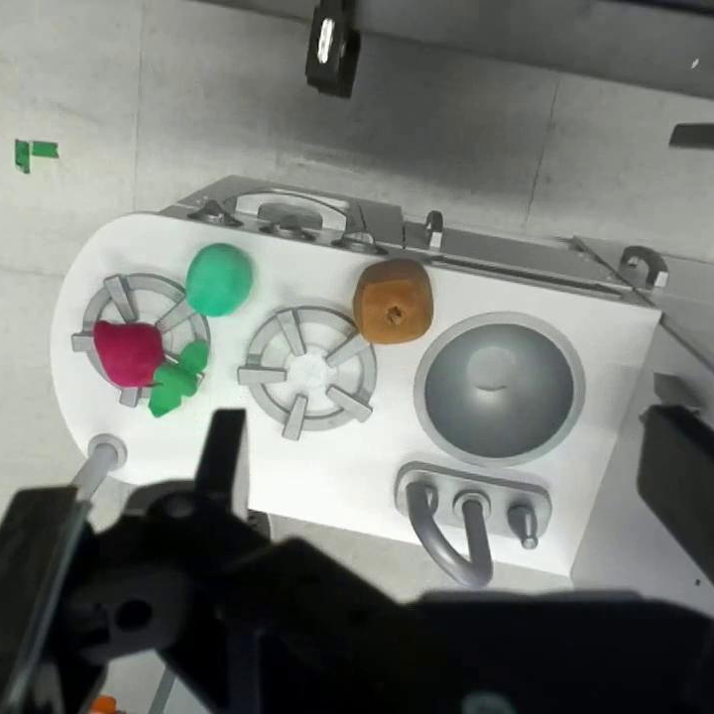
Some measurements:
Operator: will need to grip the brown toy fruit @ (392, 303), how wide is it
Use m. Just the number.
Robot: 0.076
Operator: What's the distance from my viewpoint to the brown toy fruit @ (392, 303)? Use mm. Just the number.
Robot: 646
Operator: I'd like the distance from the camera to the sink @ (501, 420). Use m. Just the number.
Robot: 0.735
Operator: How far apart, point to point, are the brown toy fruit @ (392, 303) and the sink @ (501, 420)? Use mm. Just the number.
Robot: 186
